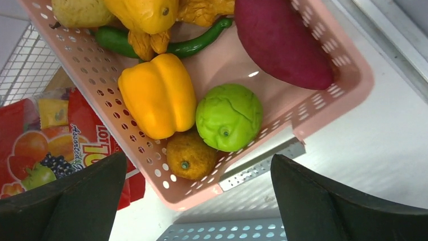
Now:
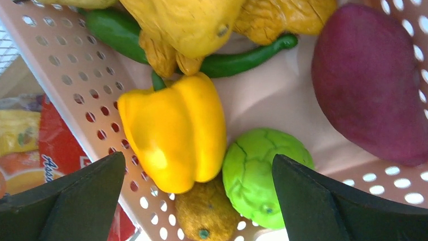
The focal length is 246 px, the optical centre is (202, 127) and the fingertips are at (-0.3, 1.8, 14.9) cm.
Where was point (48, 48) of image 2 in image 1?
[72, 53]
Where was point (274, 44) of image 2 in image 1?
[215, 25]
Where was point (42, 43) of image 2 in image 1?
[68, 50]
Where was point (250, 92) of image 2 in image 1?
[211, 64]
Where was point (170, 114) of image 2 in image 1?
[148, 76]
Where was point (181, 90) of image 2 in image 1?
[154, 61]
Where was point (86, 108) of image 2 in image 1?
[98, 87]
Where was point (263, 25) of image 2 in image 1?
[202, 13]
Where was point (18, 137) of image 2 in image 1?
[55, 115]
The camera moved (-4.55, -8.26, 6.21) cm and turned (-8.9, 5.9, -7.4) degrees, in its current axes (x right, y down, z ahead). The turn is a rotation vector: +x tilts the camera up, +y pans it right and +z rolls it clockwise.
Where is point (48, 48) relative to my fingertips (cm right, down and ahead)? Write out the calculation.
In image 1: (72, 53)
Lens distortion: small
Without the rotation = (72, 53) rotated by (8.9, -5.9, 7.4) degrees = (42, -18)
Shift in y = -18 - 48 = -66 px
Pixels from centre = -18 - 127 = -145 px
Depth = (focal length · move down - pixels from centre · move ahead) / shift = (246 · (-8.26) - (-145) · 6.21) / (-66) = (-2031.96 - (-900.45)) / (-66) = -1131.51 / (-66) = 17.1 cm
Right of the camera ≈ -10.9 cm
Down from the camera ≈ -5.5 cm
From the fingertips = (right, down, depth) - fingertips = (-10.9, -5.5, 17.1) - (-0.3, 1.8, 14.9) = (-10.6, -7.3, 2.2) cm
Would the fingertips close on that exact spot? no
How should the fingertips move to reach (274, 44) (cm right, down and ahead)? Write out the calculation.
In image 1: (215, 25)
Lens distortion: small
Without the rotation = (215, 25) rotated by (8.9, -5.9, 7.4) degrees = (206, -22)
Shift in x = 206 - 274 = -68 px
Pixels from centre = 206 - 202 = 4 px
Depth = (focal length · move right - pixels from centre · move ahead) / shift = (246 · (-4.55) - 4 · 6.21) / (-68) = (-1119.3 - 24.84) / (-68) = -1144.14 / (-68) = 16.8 cm
Right of the camera = (x - centre x) · depth / focal length = (274 - 202) · 16.8 / 246 = 4.9 cm
Down from the camera = (y - centre y) · depth / focal length = (44 - 127) · 16.8 / 246 = -5.7 cm
From the fingertips = (right, down, depth) - fingertips = (4.9, -5.7, 16.8) - (-0.3, 1.8, 14.9) = (5.2, -7.5, 1.9) cm
Would the fingertips close on that exact spot? no
